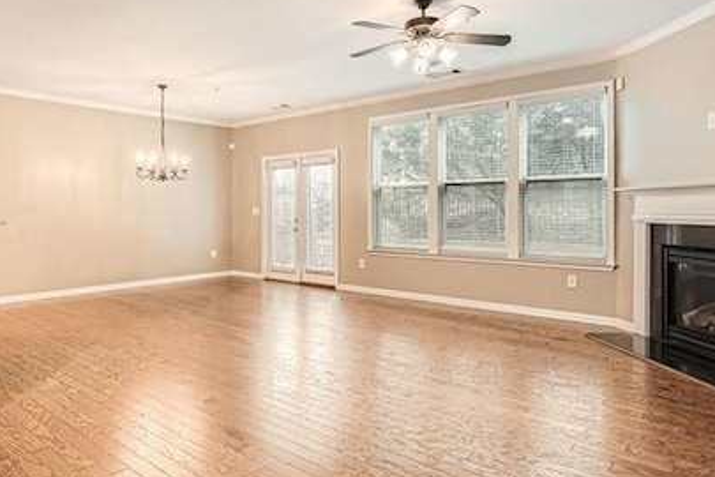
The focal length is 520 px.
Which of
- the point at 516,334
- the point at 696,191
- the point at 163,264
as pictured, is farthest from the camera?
the point at 163,264

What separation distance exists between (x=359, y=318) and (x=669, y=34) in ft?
13.2

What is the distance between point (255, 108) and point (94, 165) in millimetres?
2432

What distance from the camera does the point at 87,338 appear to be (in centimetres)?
489

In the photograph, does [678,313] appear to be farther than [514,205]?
No

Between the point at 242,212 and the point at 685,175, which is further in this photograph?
the point at 242,212

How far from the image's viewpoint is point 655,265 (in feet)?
15.0

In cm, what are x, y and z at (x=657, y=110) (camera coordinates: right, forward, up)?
(268, 455, 115)

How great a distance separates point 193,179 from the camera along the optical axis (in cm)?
865

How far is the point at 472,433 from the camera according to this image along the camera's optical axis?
2847 mm

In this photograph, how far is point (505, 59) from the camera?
531 cm

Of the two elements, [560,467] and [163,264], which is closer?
[560,467]

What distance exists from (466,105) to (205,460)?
492cm

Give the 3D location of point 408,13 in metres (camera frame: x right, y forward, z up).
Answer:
(0.40, 3.99, 1.78)

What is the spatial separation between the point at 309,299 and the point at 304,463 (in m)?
4.46

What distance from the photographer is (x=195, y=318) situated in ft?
18.7

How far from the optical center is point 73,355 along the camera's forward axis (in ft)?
14.2

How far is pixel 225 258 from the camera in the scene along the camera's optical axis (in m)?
9.27

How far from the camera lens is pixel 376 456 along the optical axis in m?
2.60

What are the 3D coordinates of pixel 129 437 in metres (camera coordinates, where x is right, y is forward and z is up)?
(-1.20, 2.81, -1.04)

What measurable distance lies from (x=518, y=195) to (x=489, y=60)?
1.50m

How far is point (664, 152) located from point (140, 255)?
7036mm

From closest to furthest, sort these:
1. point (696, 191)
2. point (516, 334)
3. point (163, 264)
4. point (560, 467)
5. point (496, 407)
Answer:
1. point (560, 467)
2. point (496, 407)
3. point (696, 191)
4. point (516, 334)
5. point (163, 264)
